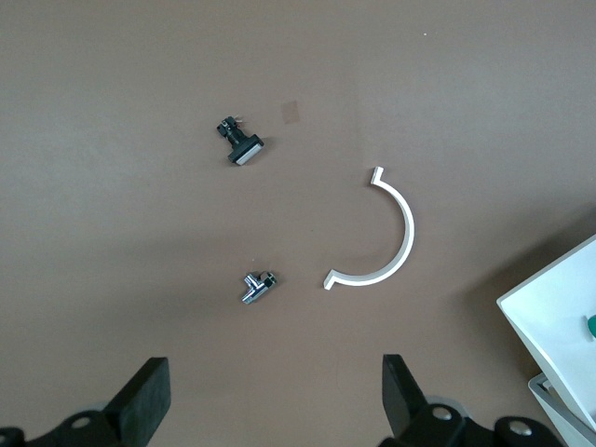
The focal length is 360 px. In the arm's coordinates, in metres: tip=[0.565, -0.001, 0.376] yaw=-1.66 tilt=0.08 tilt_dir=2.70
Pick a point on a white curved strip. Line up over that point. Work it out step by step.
White curved strip: pixel (350, 279)
Going straight down, the gripper lands at: (301, 227)
Error right in the image ≈ 0.073 m
Error up in the image ≈ -0.079 m
Image right, in the arm's axes = (cos(yaw), sin(yaw)) = (cos(-1.66), sin(-1.66)) = (-0.089, -0.996)
Image up, in the arm's axes = (-sin(yaw), cos(yaw)) = (0.996, -0.089)
Move = error right × image right + error up × image up = 0.073 × (-0.089, -0.996) + (-0.079) × (0.996, -0.089) = (-0.085, -0.066) m
New position = tip + move = (0.565, -0.001) + (-0.085, -0.066) = (0.480, -0.067) m
Distance to move = √((-0.085)² + (-0.066)²) = 0.108 m
Lined up already (within 0.02 m)? 0.108 ≥ 0.02, so no
